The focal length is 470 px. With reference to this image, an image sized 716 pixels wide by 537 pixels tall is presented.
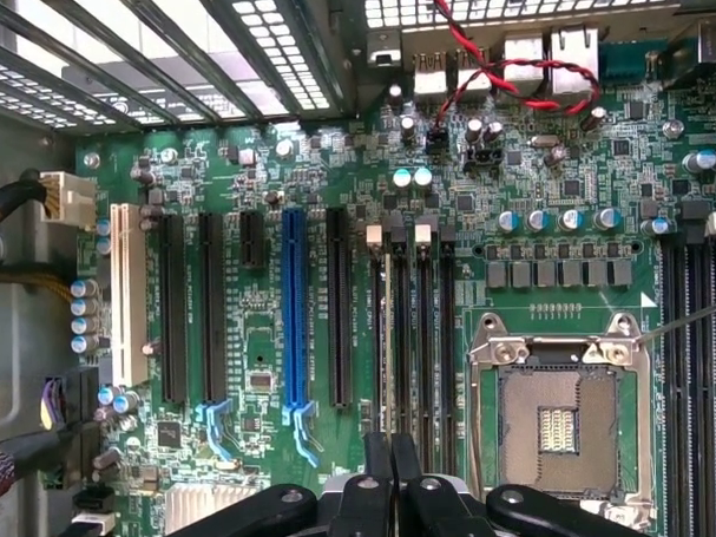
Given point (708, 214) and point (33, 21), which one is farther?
point (708, 214)

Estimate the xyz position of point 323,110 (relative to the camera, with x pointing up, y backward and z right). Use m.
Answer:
(0.071, -0.210, -0.016)

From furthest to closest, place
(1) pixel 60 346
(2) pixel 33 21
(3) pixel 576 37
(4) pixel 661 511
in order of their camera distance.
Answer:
1. (1) pixel 60 346
2. (4) pixel 661 511
3. (3) pixel 576 37
4. (2) pixel 33 21

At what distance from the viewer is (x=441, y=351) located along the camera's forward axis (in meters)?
0.211

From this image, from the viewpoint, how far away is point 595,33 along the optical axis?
0.580ft

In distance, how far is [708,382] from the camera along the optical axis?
7.64 inches

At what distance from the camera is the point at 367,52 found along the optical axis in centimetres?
19.3

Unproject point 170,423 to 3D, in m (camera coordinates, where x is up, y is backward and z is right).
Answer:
(-0.077, -0.228, -0.093)

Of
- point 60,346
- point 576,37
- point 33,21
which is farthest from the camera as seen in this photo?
point 60,346

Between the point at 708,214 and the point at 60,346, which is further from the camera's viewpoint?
the point at 60,346

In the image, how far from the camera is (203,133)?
22.9cm

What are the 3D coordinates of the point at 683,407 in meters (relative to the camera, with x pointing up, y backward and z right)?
(-0.059, -0.196, 0.138)

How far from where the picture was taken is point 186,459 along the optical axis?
22.7cm

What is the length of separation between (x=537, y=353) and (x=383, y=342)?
6.8 centimetres

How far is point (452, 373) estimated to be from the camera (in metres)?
0.210

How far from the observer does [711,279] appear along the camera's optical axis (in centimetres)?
19.7

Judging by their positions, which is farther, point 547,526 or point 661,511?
point 661,511

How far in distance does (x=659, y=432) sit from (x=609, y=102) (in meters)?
0.146

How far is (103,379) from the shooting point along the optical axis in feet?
0.756

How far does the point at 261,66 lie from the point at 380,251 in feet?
0.293

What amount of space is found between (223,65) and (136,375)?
5.76 inches

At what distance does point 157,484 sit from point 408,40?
0.776ft

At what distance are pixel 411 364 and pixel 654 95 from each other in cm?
15.9
